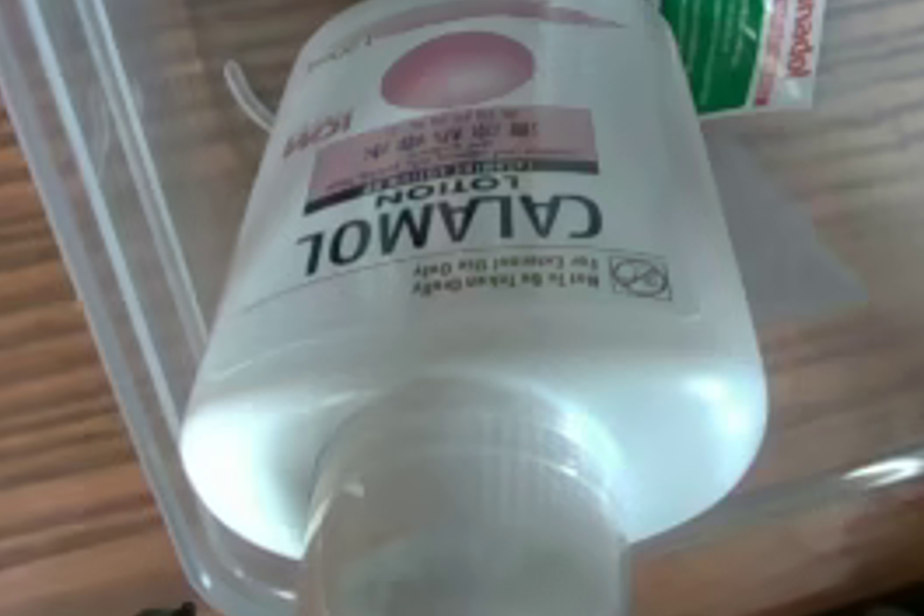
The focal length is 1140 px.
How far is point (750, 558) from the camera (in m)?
0.328
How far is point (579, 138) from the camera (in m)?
0.138
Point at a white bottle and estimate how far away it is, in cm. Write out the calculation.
Pixel: (481, 393)
Opposite edges: (183, 427), (761, 427)
Apparent size = 761 - 183 = 578 px
True size ≈ 6.0 cm
Depth = focal length × true size / apparent size = 1140 × 6.0 / 578 = 11.8 cm
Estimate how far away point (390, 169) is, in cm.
13.4
